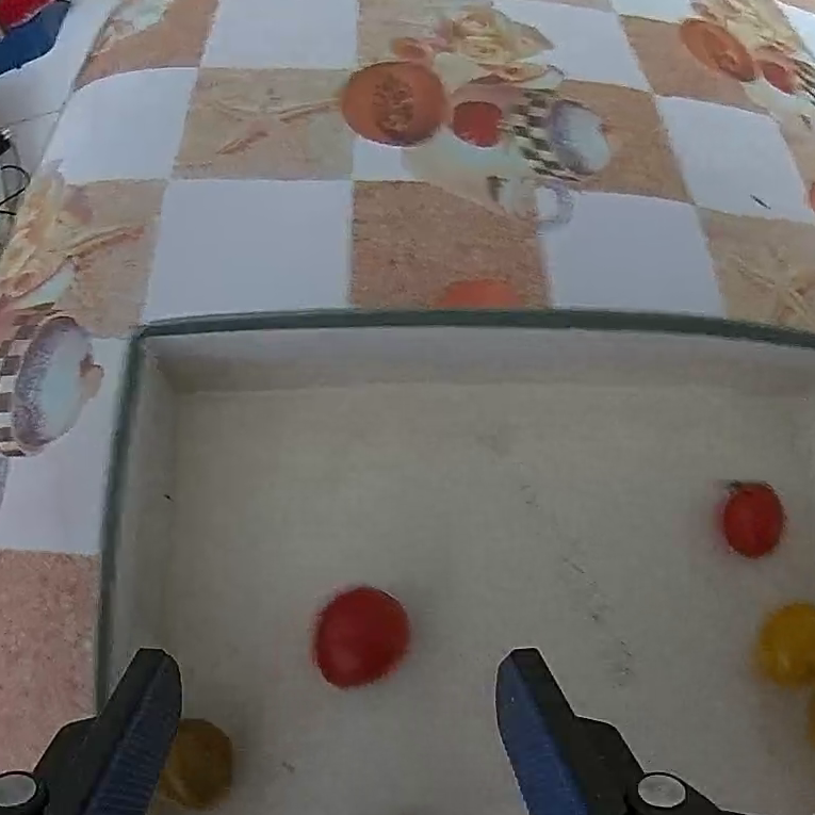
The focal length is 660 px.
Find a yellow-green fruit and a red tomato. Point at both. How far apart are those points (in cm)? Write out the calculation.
Yellow-green fruit: at (198, 766), depth ≈ 14.2 cm
Red tomato: at (363, 626), depth ≈ 14.5 cm
Difference in the image plane ≈ 5.1 cm
Depth difference = 14.5 - 14.2 = 0.3 cm
Distance = √(difference in the image plane² + depth difference²) = √(5.1² + 0.3²) = 5.1 cm
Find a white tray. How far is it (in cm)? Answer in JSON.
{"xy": [530, 477], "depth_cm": 17.1}
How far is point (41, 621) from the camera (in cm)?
16.6
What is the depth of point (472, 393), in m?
0.178
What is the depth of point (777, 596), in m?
0.157
